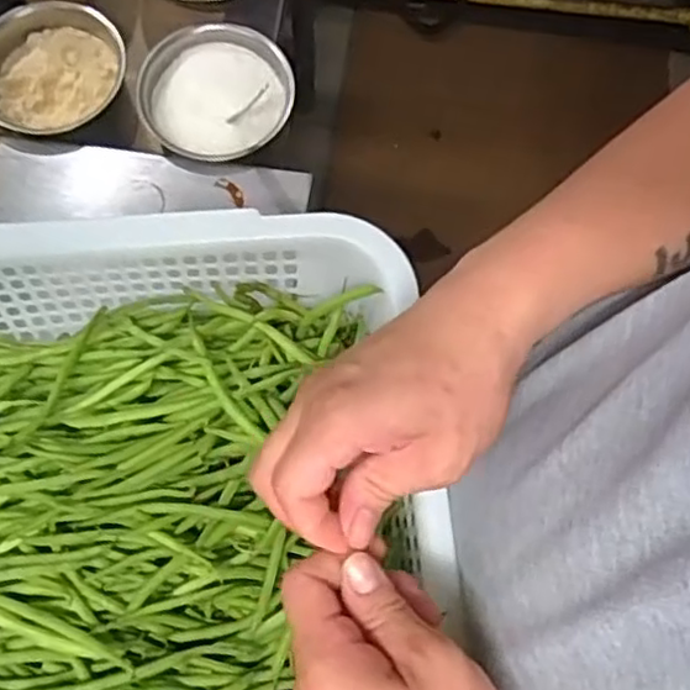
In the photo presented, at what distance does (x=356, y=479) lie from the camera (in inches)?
13.98

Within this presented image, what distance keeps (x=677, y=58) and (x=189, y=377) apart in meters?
1.39

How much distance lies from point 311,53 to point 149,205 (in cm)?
108.4

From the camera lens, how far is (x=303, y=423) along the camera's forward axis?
0.34 metres

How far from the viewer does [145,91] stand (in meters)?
0.59

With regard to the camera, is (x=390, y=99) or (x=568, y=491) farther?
(x=390, y=99)

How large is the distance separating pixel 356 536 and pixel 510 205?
3.825 ft

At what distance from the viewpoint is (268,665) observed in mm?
417

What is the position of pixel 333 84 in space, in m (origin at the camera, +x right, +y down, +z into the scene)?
(-0.026, -0.525, 1.599)

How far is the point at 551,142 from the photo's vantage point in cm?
171.0

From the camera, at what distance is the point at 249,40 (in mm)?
614

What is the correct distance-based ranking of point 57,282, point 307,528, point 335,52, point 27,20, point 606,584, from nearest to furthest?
point 606,584 < point 307,528 < point 57,282 < point 27,20 < point 335,52

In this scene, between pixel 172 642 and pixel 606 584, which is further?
pixel 172 642

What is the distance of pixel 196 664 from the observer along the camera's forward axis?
41.0 centimetres

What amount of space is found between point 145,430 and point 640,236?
28.0 cm

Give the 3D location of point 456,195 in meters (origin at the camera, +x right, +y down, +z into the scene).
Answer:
(0.193, -0.266, 1.429)

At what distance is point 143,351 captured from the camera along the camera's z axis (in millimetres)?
470

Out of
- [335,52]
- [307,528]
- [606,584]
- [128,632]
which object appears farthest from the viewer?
[335,52]

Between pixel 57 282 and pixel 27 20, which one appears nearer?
pixel 57 282

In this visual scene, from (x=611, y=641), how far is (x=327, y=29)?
1.44 m

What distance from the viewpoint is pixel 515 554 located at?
0.34 metres

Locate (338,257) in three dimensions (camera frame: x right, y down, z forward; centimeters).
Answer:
(-0.5, -5.1, 46.3)

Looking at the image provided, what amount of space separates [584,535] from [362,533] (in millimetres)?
94
